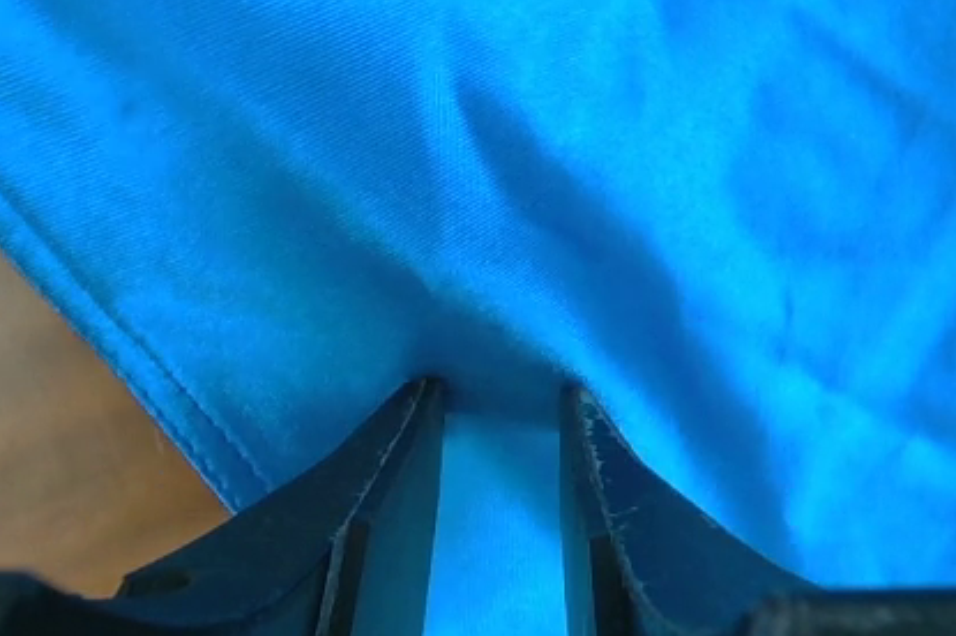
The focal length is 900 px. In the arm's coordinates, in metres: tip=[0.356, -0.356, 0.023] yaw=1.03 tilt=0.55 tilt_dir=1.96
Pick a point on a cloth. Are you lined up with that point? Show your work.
Cloth: pixel (775, 65)
Spot straight below the gripper: (484, 383)
Error right in the picture ~ 0.054 m
Error up in the picture ~ 0.051 m
Picture right, in the arm's axes = (cos(yaw), sin(yaw)) = (cos(1.03), sin(1.03)) = (0.515, 0.857)
Picture up, in the arm's axes = (-sin(yaw), cos(yaw)) = (-0.857, 0.515)
Move = error right * picture right + error up * picture up = 0.054 * (0.515, 0.857) + 0.051 * (-0.857, 0.515) = (-0.016, 0.073) m
Target = tip + move = (0.356, -0.356) + (-0.016, 0.073) = (0.340, -0.283) m
Distance to move = sqrt((-0.016)**2 + 0.073**2) = 0.075 m
Lined up (within 0.02 m)? 0.075 >= 0.02, so no
